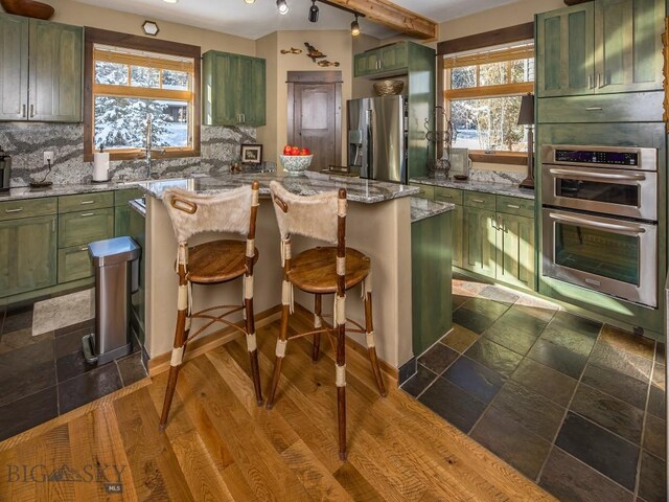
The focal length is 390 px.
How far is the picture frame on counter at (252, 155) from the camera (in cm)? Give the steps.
Endpoints: (240, 153), (262, 153)
Physical size ≈ 29.6 cm
Apparent size = 262 − 240 = 22 px
Depth = focal length × physical size / apparent size = 390 × 29.6 / 22 = 524.7 cm
